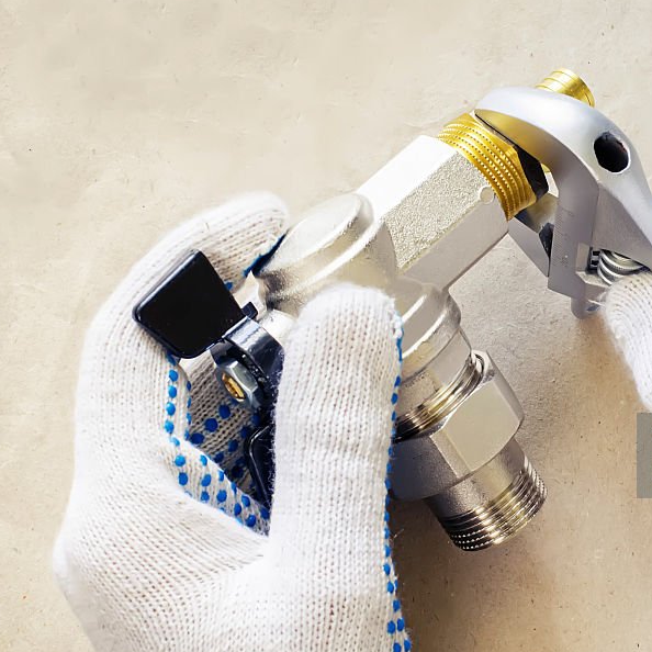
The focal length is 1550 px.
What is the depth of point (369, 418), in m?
0.341
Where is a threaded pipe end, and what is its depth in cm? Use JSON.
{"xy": [498, 514], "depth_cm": 37.4}
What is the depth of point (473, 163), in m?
0.368
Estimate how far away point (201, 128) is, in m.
0.429
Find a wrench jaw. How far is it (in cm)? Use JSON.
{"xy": [583, 195], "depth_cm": 37.2}
